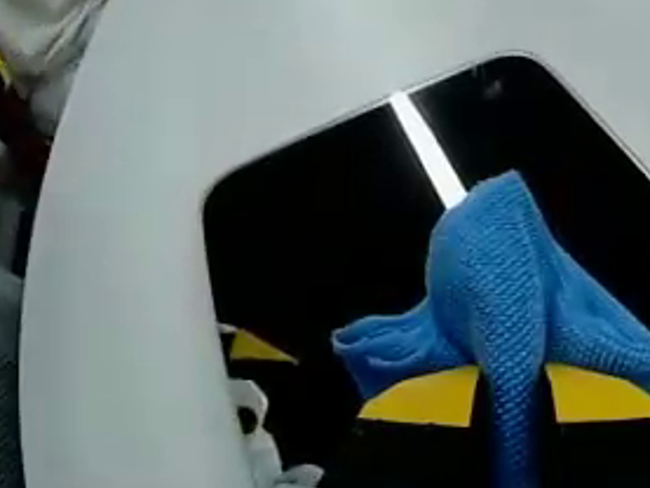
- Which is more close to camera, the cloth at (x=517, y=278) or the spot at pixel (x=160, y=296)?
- That's the cloth at (x=517, y=278).
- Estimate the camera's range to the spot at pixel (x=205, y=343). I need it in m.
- I'd say 0.185 meters.
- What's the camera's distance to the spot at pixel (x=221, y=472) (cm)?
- It's roughly 15.7 centimeters from the lens.
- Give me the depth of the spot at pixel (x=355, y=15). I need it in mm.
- Around 265 millimeters.
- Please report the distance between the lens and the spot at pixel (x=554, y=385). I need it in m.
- Its depth is about 0.094 meters.
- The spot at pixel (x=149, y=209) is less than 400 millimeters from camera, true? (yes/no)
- yes
